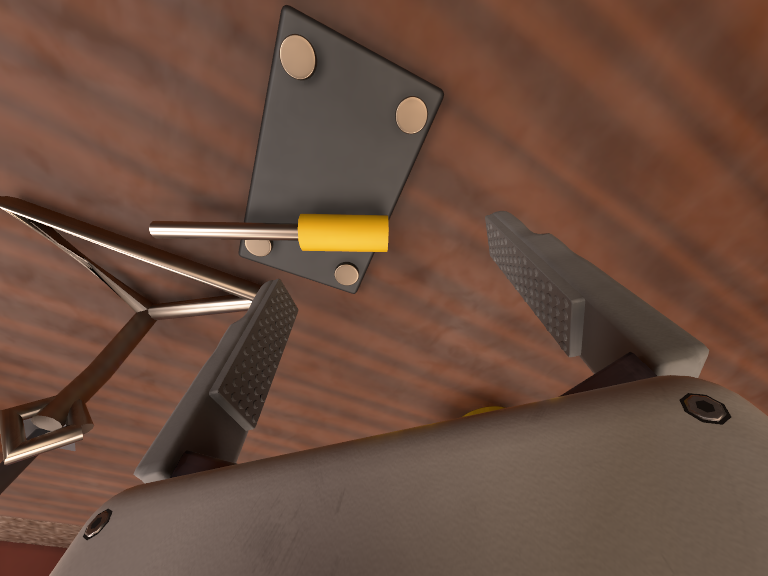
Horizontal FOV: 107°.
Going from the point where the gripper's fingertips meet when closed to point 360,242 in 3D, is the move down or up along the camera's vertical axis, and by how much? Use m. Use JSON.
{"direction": "up", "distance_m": 0.020}

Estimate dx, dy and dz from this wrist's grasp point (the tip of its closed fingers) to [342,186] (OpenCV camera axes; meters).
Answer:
(-0.029, -0.060, 0.053)

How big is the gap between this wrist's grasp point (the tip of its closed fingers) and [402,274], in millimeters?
103

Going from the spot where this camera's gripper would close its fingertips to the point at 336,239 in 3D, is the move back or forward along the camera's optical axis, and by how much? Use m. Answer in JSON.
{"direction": "forward", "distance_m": 0.046}

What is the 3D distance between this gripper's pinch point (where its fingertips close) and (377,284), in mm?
106

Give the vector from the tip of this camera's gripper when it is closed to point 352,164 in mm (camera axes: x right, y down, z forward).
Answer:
(-21, -72, 46)

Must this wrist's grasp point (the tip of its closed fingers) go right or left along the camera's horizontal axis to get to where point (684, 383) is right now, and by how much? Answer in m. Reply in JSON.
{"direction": "right", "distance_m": 0.042}

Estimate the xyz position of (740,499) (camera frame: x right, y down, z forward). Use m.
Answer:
(0.036, 0.021, 0.029)

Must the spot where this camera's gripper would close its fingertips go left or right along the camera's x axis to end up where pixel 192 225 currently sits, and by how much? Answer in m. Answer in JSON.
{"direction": "left", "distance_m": 0.129}

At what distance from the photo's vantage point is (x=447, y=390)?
0.331m

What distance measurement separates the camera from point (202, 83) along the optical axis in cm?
17.2

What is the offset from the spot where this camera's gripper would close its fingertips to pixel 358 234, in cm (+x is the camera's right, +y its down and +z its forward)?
(-1.7, -2.5, 4.6)

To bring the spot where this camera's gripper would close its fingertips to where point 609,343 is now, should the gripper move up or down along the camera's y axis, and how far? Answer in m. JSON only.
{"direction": "down", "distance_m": 0.024}

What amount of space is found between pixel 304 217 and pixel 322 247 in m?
0.023

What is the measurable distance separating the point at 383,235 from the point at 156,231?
0.153m

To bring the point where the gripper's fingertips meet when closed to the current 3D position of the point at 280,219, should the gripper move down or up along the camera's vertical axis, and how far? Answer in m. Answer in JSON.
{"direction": "up", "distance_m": 0.040}

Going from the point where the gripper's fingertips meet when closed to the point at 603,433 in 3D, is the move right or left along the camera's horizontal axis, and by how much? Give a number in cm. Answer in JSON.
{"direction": "right", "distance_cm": 2.9}

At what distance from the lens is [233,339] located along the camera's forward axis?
11.0cm

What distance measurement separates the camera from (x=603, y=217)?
0.226 metres

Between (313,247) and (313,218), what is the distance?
0.019m
